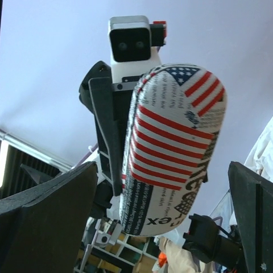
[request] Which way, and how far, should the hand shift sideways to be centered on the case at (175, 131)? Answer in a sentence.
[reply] The sideways correction needed to align the end effector with the case at (175, 131) is 0.8 cm right.
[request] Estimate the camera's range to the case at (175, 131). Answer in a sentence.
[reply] The depth of the case at (175, 131) is 15.2 cm.
